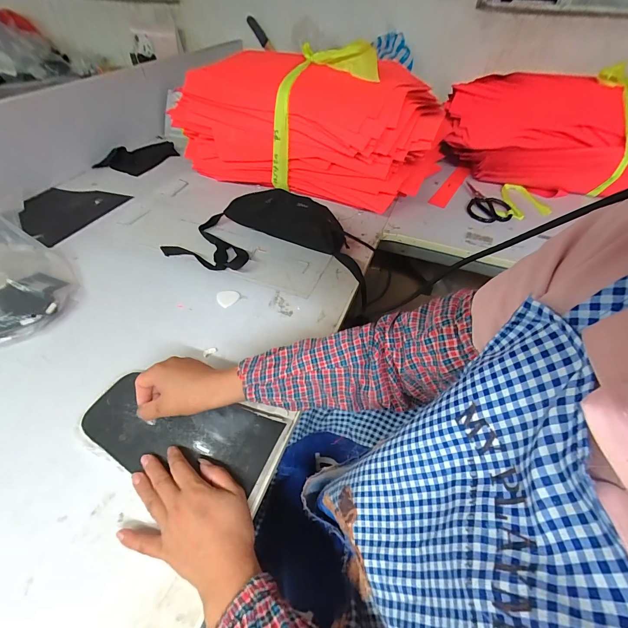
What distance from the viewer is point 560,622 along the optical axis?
137 millimetres

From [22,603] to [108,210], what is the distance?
0.754 m

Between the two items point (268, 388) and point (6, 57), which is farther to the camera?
point (6, 57)

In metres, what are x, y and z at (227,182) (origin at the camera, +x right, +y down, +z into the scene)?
(-0.242, -0.369, 0.885)

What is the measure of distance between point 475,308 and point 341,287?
1.138ft

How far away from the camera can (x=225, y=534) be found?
30.6 cm

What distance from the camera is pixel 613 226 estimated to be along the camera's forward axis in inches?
7.56

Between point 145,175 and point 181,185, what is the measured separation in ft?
0.348

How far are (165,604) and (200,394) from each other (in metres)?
0.200

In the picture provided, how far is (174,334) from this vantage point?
1.765 ft

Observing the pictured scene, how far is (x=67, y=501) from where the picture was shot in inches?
14.30

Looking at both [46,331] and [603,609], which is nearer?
[603,609]

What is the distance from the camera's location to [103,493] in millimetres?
366

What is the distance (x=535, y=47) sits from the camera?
95.6cm

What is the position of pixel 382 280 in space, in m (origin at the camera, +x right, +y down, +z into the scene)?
(0.325, -0.159, 1.492)

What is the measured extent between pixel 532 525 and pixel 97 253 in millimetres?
810

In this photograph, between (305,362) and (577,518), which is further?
(305,362)

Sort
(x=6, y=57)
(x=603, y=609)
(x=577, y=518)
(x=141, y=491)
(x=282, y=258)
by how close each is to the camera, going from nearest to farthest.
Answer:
(x=603, y=609) → (x=577, y=518) → (x=141, y=491) → (x=282, y=258) → (x=6, y=57)

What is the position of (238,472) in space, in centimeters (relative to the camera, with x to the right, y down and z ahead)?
(-9.0, 18.8, 37.5)

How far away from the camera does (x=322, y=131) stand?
72.1cm

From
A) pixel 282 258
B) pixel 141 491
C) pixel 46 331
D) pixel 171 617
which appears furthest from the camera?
pixel 282 258

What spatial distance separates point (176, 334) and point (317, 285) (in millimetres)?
270

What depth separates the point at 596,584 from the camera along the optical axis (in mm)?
139
